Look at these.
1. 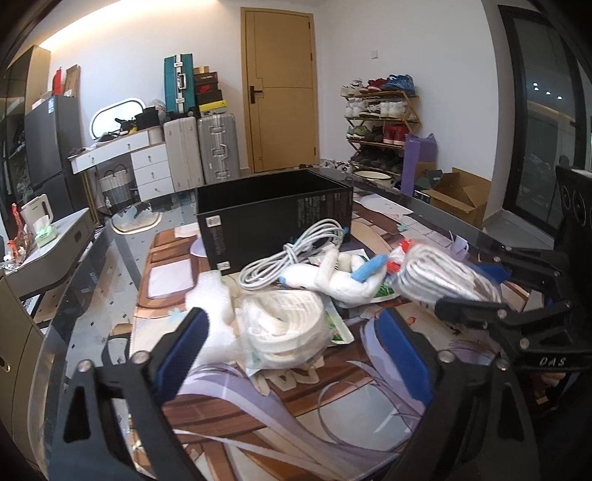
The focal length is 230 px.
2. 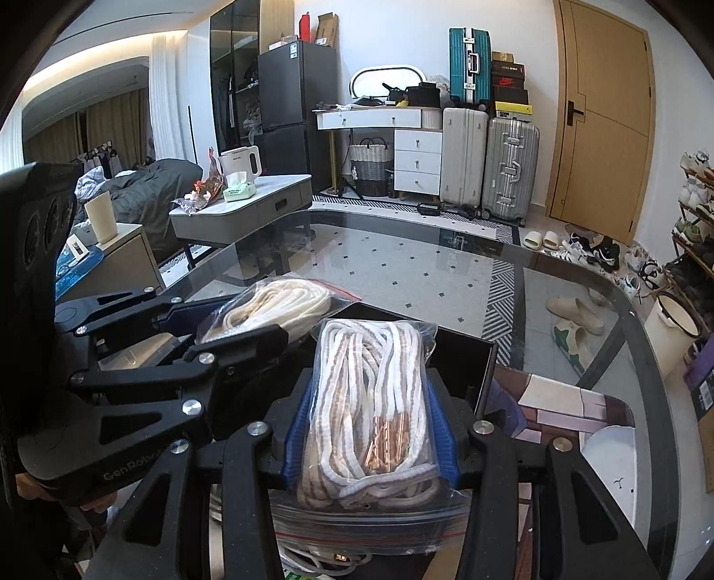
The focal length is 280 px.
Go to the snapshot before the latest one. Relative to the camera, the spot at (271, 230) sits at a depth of 23.8 cm.
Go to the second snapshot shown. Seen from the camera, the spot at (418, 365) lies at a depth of 11.3 cm.
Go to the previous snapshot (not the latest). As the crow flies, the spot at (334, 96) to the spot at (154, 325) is 275.4 cm.
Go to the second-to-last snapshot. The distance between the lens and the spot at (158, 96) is 162.6 cm.
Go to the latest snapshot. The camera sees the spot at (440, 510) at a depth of 6.7 cm.
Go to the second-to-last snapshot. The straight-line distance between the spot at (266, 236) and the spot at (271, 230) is 0.8 cm.
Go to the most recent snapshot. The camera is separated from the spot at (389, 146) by 188.7 cm.
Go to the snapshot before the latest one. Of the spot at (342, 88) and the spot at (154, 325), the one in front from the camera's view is the spot at (154, 325).
